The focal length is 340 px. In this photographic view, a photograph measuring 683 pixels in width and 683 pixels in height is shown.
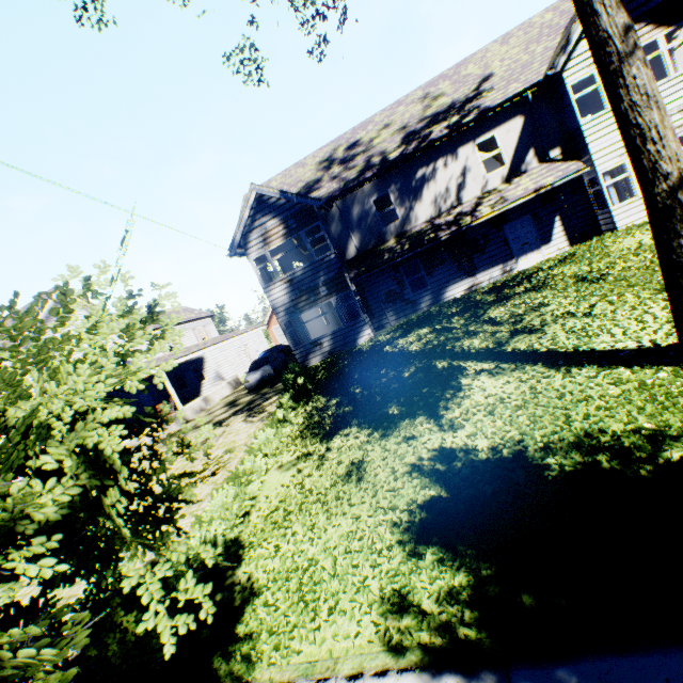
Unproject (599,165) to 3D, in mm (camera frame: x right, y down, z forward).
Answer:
(10100, -6880, 13383)

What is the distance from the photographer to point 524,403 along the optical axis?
660 cm

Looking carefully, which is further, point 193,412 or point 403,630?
point 193,412

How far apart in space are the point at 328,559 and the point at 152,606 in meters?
3.94

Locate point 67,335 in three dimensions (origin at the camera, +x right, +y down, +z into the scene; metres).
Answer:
(-1.59, -0.03, 1.98)

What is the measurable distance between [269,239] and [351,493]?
1350 centimetres

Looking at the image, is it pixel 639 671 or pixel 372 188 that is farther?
pixel 372 188

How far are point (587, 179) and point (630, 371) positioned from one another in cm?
1219

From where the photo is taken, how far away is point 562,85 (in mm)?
13266

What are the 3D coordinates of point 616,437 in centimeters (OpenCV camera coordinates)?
(395, 137, 491)

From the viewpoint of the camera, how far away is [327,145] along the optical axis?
21.0m

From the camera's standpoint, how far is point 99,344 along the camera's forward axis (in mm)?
1867

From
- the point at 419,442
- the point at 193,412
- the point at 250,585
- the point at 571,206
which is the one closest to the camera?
the point at 250,585

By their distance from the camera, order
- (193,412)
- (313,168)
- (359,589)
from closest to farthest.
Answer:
(359,589) → (313,168) → (193,412)

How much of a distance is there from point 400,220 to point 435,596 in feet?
50.2

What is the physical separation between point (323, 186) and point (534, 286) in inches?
448

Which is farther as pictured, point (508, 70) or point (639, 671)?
point (508, 70)

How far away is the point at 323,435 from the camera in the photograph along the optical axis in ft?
29.5

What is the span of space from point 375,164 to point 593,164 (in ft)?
29.4

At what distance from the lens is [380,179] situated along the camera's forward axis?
1622 centimetres

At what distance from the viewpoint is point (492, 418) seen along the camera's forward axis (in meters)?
6.60

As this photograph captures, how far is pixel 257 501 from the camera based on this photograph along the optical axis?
7.89 m

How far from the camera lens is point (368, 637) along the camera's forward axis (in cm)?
397
